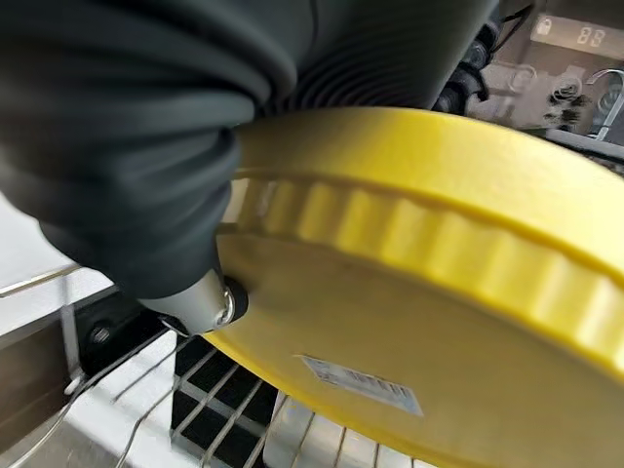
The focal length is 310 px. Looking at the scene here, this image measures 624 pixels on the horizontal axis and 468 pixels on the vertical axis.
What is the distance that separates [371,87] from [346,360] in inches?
4.40

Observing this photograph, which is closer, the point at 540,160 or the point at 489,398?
the point at 540,160

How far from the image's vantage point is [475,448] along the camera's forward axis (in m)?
0.164

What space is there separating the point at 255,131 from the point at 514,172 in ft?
0.205

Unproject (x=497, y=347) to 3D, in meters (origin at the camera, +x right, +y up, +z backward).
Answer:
(0.055, -0.027, -0.085)

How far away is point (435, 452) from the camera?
20.1 cm

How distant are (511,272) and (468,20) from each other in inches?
1.98

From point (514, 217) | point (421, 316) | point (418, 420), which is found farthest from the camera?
point (418, 420)

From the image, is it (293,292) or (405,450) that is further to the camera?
(405,450)

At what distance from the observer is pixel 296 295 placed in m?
0.113

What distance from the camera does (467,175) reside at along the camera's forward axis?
6.6cm

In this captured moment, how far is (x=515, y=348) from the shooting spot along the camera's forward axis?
0.267 feet

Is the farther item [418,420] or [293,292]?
[418,420]

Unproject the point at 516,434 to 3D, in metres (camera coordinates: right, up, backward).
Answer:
(0.088, -0.075, -0.124)

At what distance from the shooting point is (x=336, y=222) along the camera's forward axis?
0.228 feet

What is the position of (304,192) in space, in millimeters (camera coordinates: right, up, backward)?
(2, 13, -73)

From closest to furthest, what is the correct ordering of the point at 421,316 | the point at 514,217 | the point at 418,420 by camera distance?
the point at 514,217 < the point at 421,316 < the point at 418,420

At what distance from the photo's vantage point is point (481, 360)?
0.094 metres

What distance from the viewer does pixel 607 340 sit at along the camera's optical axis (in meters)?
0.062

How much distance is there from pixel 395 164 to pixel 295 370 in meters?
0.156

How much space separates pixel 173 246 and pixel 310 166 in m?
0.039

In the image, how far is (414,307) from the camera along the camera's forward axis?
8.8 cm

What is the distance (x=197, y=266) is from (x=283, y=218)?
29 mm
